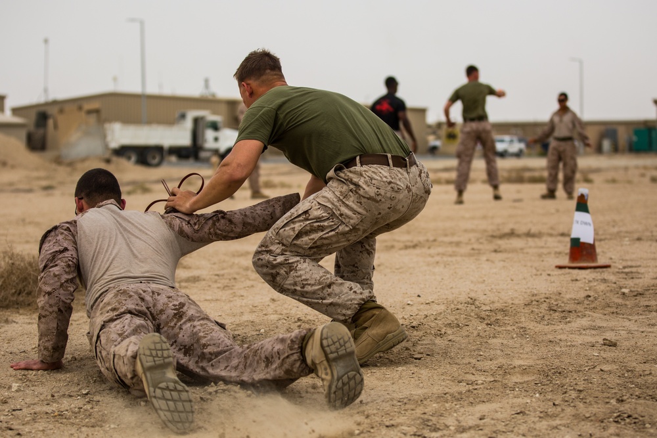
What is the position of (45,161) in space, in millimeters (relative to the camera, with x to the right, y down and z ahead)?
(-11461, -2311, 29500)

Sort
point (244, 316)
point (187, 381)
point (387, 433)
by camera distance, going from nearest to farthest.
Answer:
point (387, 433) < point (187, 381) < point (244, 316)

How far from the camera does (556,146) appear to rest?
495 inches

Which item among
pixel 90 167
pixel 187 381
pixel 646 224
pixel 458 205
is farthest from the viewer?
pixel 90 167

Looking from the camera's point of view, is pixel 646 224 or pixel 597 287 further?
pixel 646 224

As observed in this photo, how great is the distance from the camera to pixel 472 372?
3.35 m

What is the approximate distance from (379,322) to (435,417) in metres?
0.74

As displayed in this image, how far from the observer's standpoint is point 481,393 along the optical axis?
3.00 m

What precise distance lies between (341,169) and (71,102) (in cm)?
4999

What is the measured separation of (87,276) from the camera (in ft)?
11.2

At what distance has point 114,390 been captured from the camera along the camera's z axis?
3230mm

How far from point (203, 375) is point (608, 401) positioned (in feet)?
5.44

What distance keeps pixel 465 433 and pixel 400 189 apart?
1.28 meters

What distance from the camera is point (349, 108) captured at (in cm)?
355

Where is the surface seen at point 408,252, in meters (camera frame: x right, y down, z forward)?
(0.81, 0.34, 7.34)

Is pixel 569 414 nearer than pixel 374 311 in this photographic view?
Yes

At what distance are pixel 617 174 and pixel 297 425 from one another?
22.0 meters

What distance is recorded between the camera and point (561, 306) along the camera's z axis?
15.2ft

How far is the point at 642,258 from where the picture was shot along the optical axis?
6.42 metres

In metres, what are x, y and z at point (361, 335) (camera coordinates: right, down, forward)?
(0.15, 0.55, 3.43)

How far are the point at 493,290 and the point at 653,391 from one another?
2346 mm

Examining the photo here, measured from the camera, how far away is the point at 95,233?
3359 millimetres

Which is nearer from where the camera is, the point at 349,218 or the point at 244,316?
the point at 349,218
